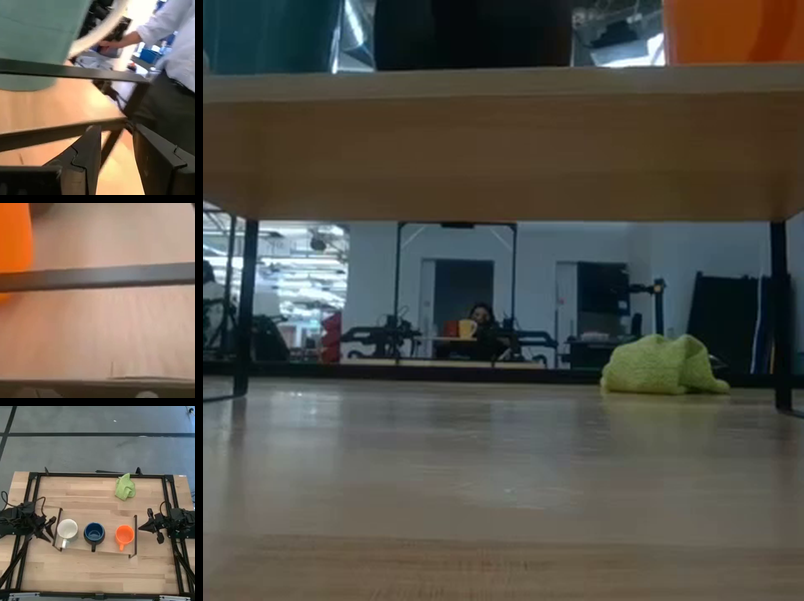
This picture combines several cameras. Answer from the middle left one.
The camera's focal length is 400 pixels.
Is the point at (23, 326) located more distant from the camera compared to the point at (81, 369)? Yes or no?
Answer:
yes
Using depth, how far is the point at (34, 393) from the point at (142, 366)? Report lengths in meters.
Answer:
0.03 m
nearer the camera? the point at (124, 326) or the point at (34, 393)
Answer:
the point at (34, 393)
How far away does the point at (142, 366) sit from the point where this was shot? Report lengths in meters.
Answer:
0.11 m
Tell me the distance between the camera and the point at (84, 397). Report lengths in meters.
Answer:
0.11 m
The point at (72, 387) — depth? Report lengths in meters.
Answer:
0.10 m
